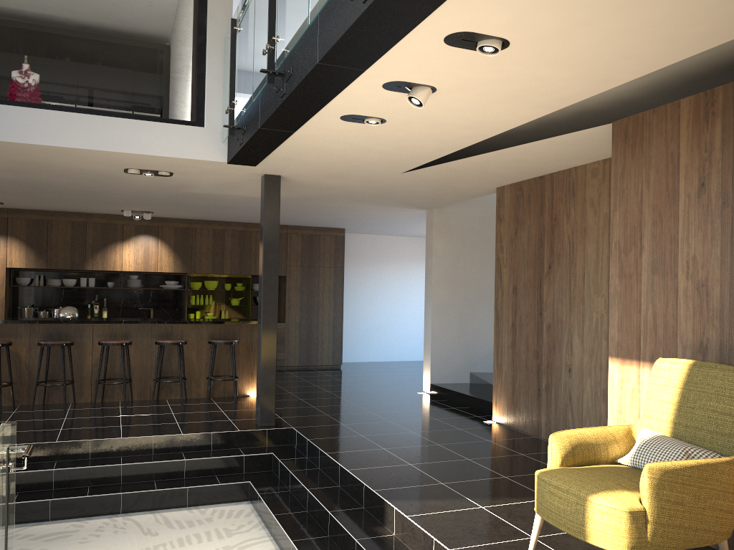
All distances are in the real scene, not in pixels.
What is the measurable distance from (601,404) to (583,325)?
2.42 feet

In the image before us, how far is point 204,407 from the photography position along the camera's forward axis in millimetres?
7818

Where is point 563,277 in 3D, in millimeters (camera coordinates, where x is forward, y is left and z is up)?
(6211, -1916, 61)

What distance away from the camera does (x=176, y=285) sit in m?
11.5

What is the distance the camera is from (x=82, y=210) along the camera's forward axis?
1037cm

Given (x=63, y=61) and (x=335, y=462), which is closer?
(x=335, y=462)

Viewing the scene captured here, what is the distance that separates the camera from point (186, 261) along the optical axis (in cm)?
1120

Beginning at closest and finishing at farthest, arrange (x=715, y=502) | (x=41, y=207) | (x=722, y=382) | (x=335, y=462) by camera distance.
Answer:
(x=715, y=502) → (x=722, y=382) → (x=335, y=462) → (x=41, y=207)

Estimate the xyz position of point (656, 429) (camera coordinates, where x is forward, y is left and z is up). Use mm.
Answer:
(3658, -1664, -839)

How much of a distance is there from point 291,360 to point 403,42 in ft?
30.3

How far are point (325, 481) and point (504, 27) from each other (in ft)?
12.9

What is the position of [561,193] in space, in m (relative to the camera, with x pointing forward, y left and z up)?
(6.26, -1.92, 0.89)

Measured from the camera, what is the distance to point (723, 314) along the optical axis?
3.65 metres

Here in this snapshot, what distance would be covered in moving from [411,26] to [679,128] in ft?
6.70

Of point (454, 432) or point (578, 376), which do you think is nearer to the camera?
point (578, 376)

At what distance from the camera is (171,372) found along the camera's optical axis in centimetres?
834

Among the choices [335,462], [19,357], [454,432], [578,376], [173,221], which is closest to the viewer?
[335,462]

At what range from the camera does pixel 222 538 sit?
5.08 metres

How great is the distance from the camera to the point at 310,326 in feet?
39.5

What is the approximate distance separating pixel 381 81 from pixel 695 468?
2.64 m

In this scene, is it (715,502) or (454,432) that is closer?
(715,502)

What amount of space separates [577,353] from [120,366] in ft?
18.2

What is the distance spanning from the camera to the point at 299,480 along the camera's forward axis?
17.9ft
